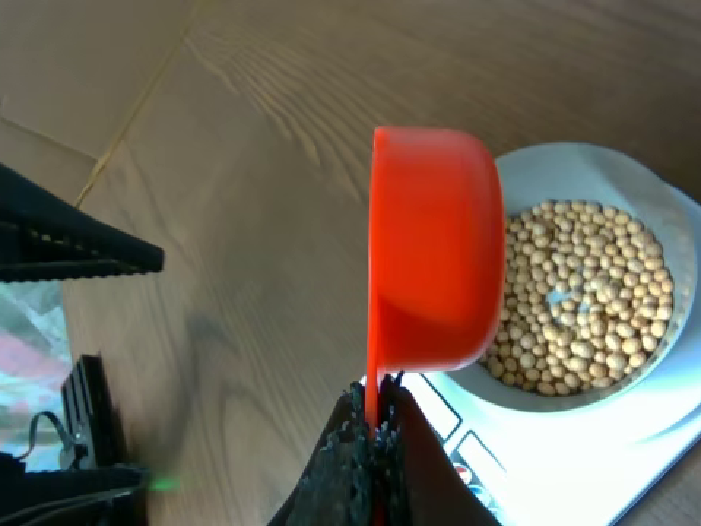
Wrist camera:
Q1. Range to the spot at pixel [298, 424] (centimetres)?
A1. 37.2 cm.

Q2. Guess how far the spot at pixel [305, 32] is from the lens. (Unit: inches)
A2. 21.3 in.

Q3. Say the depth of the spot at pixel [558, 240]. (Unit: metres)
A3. 0.232 m.

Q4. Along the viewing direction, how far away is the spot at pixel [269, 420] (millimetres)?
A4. 394 mm.

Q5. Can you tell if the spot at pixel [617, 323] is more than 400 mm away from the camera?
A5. No.

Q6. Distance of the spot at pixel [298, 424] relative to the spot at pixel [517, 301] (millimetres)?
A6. 212 mm.

